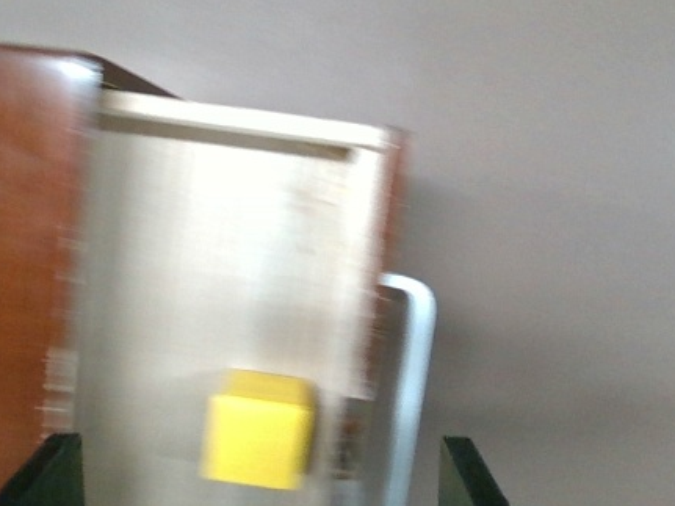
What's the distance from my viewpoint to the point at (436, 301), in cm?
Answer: The point at (436, 301) sits about 49.5cm away.
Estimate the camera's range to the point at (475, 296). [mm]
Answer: The point at (475, 296) sits about 495mm away.
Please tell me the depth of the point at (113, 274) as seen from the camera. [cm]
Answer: Estimated at 37.1cm.
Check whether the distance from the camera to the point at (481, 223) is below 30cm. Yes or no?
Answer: No.
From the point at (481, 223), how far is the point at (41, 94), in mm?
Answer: Best guess: 336mm.
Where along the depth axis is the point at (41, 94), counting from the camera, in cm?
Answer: Around 26.8cm.
